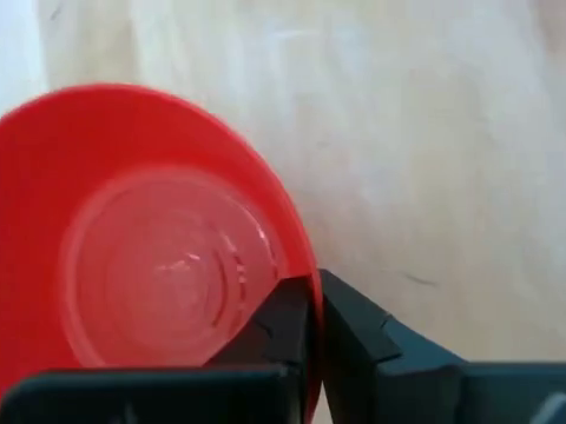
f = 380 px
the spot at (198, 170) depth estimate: 12.6 cm
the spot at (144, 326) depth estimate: 13.3 cm
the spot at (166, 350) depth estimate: 13.2 cm
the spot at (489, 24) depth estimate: 12.3 cm
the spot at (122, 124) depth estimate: 11.5 cm
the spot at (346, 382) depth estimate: 7.3 cm
